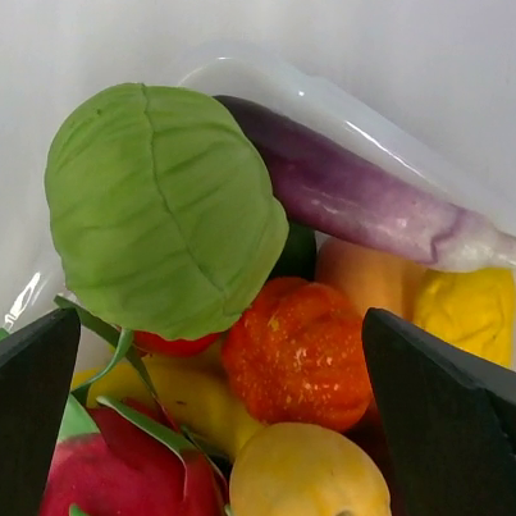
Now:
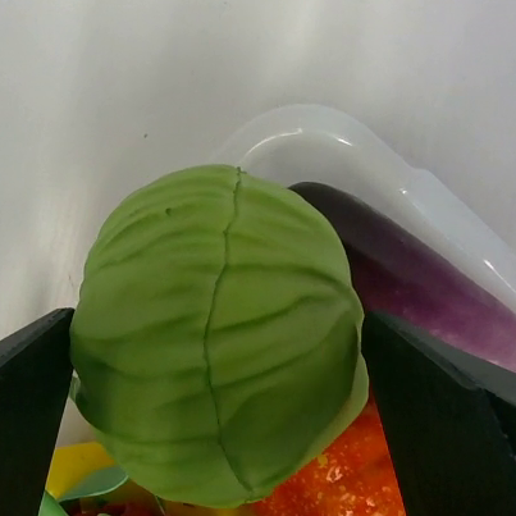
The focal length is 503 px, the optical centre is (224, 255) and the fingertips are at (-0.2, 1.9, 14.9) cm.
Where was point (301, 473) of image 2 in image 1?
[261, 340]
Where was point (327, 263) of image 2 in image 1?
[223, 121]
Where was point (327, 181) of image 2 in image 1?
[237, 94]
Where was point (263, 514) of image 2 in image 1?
[240, 391]
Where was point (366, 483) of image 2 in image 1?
[311, 333]
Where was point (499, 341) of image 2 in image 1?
[372, 193]
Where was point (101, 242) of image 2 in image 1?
[56, 152]
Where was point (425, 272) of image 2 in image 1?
[308, 148]
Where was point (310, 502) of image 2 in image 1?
[272, 364]
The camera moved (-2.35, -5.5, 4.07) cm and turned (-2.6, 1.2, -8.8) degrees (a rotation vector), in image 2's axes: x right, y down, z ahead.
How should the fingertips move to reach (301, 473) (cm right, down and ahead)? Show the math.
Match in image 1: (261, 340)
Lens distortion: small
Without the rotation = (261, 340) rotated by (2.6, -1.2, 8.8) degrees = (239, 321)
Parallax in y = 321 - 473 = -152 px
Pixels from centre = 321 - 255 = 66 px
Depth = (focal length × move down - pixels from centre × move ahead) / parallax = (503 × (-5.5) - 66 × 4.07) / (-152) = (-2766.5 - 268.62) / (-152) = -3035.12 / (-152) = 20.0 cm
Right of the camera = (x - centre x) × depth / focal length = (301 - 224) × 20.0 / 503 = 3.1 cm
Down from the camera = (y - centre y) × depth / focal length = (473 - 255) × 20.0 / 503 = 8.7 cm
From the fingertips = (right, down, depth) - fingertips = (3.1, 8.7, 20.0) - (-0.2, 1.9, 14.9) = (3.3, 6.8, 5.1) cm
Would the fingertips close on that exact spot? no
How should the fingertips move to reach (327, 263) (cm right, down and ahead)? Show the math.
Match in image 1: (223, 121)
Lens distortion: small
Without the rotation = (223, 121) rotated by (2.6, -1.2, 8.8) degrees = (235, 97)
Parallax in y = 97 - 263 = -166 px
Pixels from centre = 97 - 255 = -158 px
Depth = (focal length × move down - pixels from centre × move ahead) / parallax = (503 × (-5.5) - (-158) × 4.07) / (-166) = (-2766.5 - (-643.06)) / (-166) = -2123.44 / (-166) = 12.8 cm
Right of the camera = (x - centre x) × depth / focal length = (327 - 224) × 12.8 / 503 = 2.6 cm
Down from the camera = (y - centre y) × depth / focal length = (263 - 255) × 12.8 / 503 = 0.2 cm
From the fingertips = (right, down, depth) - fingertips = (2.6, 0.2, 12.8) - (-0.2, 1.9, 14.9) = (2.8, -1.7, -2.1) cm
Would the fingertips close on that exact spot? no
